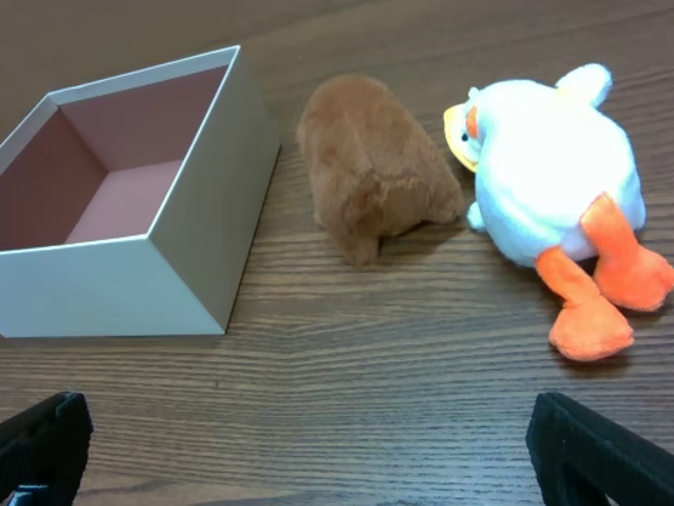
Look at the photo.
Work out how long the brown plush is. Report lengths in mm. 100
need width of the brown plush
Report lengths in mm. 71
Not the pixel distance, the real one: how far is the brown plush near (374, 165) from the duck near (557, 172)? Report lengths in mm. 86
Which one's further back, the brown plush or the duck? brown plush
